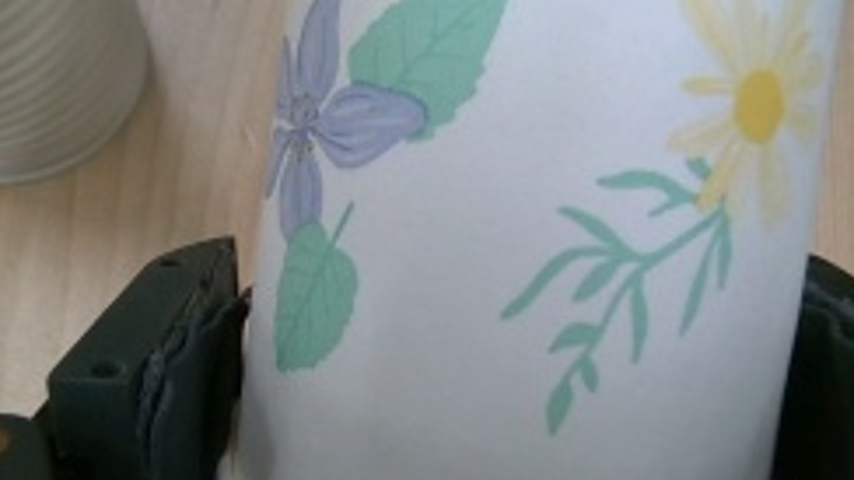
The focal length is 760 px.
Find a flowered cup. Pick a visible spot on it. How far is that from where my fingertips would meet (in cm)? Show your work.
Where the fingertips would meet: at (466, 331), depth ≈ 11.4 cm
Flowered cup: at (558, 43), depth ≈ 6.2 cm
Forward = object depth - fingertip depth = 6.2 - 11.4 = -5.2 cm
Right of the fingertips ≈ 0.3 cm
Down from the fingertips ≈ -2.7 cm
Total distance = √(forward² + right² + down²) = √((-5.2)² + 0.3² + (-2.7)²) = 5.9 cm
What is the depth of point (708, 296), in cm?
6.6
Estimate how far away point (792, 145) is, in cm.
6.8
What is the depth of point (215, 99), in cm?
20.4
